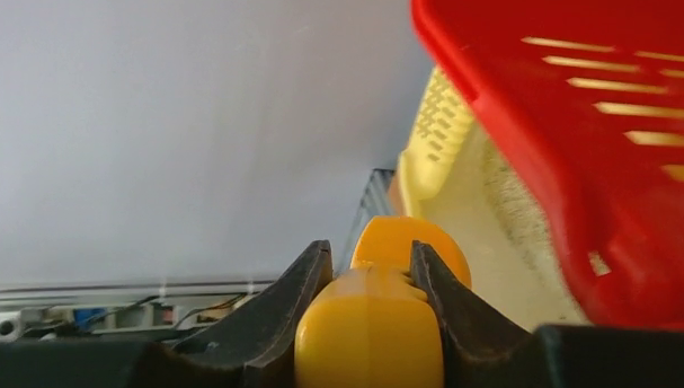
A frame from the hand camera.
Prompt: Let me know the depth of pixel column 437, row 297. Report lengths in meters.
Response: Pixel column 437, row 297 sits about 0.095 meters away.

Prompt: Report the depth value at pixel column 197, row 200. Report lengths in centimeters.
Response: Approximately 79.6 centimeters.

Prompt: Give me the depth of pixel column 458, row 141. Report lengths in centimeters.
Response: Somewhere near 45.9 centimeters.

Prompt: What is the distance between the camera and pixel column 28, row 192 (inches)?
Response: 28.4 inches.

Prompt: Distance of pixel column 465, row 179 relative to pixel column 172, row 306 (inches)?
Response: They're about 25.6 inches apart.

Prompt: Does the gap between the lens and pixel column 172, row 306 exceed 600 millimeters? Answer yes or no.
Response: Yes.

